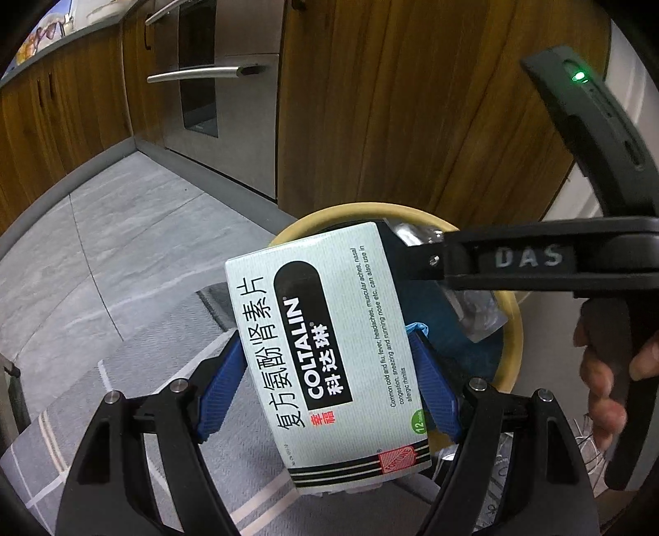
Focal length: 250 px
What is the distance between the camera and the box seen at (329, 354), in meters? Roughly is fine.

0.10 meters

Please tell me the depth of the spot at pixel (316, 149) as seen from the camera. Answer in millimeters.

388 millimeters

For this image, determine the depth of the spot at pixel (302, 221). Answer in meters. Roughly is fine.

0.26 meters

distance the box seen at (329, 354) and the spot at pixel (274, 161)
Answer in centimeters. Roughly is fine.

45 centimeters

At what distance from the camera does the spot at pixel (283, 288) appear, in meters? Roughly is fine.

0.11 meters

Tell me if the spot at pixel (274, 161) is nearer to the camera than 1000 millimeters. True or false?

true

